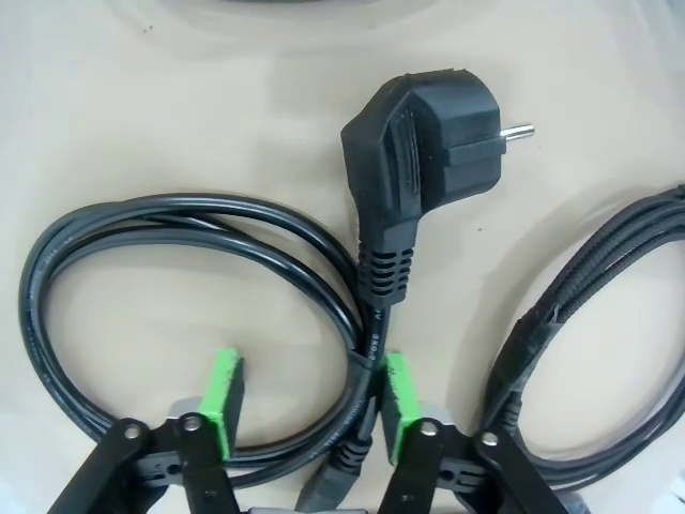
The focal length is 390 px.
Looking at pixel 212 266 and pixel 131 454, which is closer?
pixel 131 454

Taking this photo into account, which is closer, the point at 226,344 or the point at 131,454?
the point at 131,454

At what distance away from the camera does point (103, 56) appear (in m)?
0.129

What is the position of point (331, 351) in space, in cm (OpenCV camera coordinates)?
(-0.1, 3.2, 14.8)

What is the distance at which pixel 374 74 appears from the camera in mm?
120

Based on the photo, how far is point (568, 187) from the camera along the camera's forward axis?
11.7 centimetres

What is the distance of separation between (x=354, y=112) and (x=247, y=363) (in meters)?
0.102

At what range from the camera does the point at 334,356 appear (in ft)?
0.489

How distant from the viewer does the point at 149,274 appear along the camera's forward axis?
0.142 metres

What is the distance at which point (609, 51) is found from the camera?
9.6 cm

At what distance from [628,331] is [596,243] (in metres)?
0.046

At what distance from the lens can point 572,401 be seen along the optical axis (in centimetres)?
14.3

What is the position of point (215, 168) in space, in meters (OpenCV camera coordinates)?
(-0.045, -0.038, 0.141)

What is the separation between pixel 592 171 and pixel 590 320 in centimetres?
5.8

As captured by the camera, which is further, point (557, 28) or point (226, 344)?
point (226, 344)

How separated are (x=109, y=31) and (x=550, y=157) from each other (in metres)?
0.183

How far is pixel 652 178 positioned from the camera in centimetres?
10.7

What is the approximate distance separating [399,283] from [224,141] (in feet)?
0.273

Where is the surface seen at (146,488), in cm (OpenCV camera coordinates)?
(-5.1, 6.0, 8.6)

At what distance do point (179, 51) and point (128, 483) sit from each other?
0.491 feet

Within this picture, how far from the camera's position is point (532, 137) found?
0.115m
